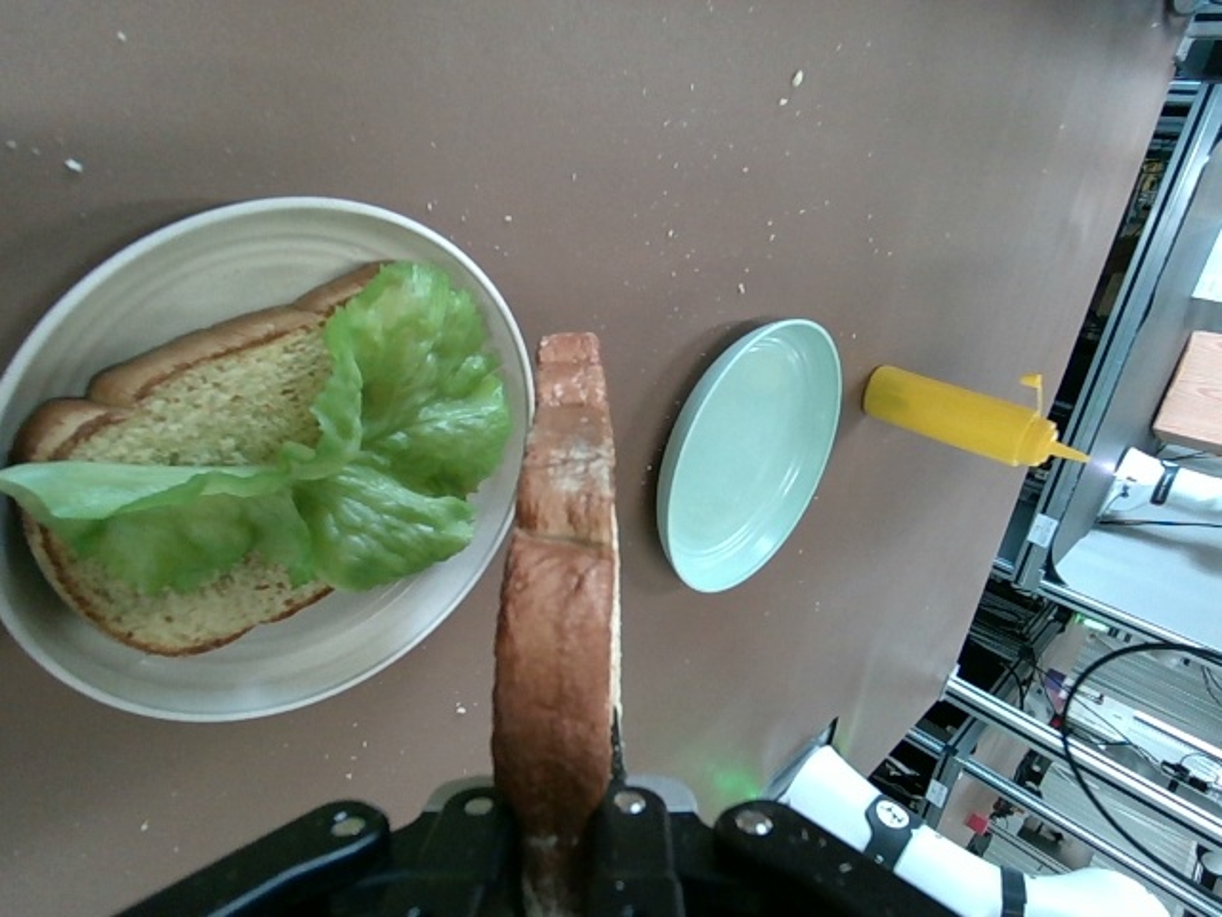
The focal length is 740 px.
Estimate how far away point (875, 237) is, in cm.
58.6
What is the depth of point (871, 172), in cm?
54.7
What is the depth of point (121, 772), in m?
0.288
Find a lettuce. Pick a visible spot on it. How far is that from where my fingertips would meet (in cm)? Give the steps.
Where the fingertips would meet: at (570, 746), depth ≈ 16.4 cm
Lettuce: at (363, 507), depth ≈ 29.2 cm
Forward = object depth - fingertip depth = 29.2 - 16.4 = 12.8 cm
Right of the fingertips ≈ -9.0 cm
Down from the fingertips ≈ -4.6 cm
Distance = sqrt(forward^2 + right^2 + down^2) = sqrt(12.8^2 + (-9.0)^2 + (-4.6)^2) = 16.3 cm
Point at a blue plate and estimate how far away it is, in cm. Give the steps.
Pixel: (749, 447)
Opposite edges: (684, 579), (812, 322)
Apparent size = sqrt((812 - 684)^2 + (579 - 322)^2) = 287 px
True size ≈ 20.0 cm
Distance = focal length * true size / apparent size = 740 * 20.0 / 287 = 51.6 cm
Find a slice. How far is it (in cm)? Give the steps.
Pixel: (558, 625)
Opposite edges: (499, 624), (617, 624)
Apparent size = 617 - 499 = 118 px
True size ≈ 1.9 cm
Distance = focal length * true size / apparent size = 740 * 1.9 / 118 = 11.9 cm
